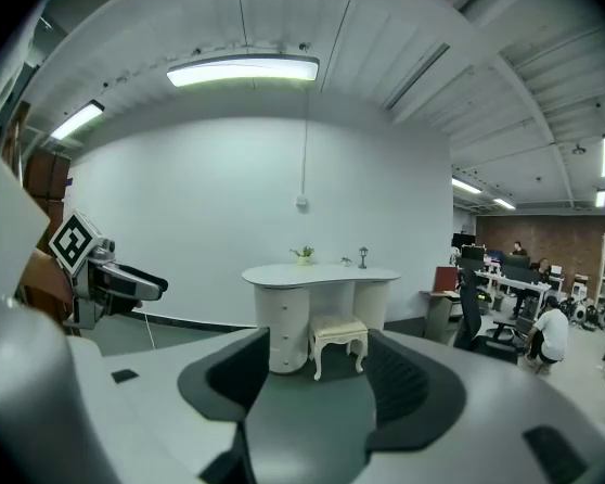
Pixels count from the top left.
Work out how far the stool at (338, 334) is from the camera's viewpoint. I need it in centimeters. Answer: 97.6 centimeters
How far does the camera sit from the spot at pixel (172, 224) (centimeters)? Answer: 145.7 centimeters
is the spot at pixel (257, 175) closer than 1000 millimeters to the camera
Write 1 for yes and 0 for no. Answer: 0
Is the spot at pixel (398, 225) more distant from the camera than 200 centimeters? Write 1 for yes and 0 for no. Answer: 0
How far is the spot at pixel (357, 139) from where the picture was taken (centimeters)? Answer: 154.9 centimeters
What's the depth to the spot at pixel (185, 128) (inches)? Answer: 55.5 inches
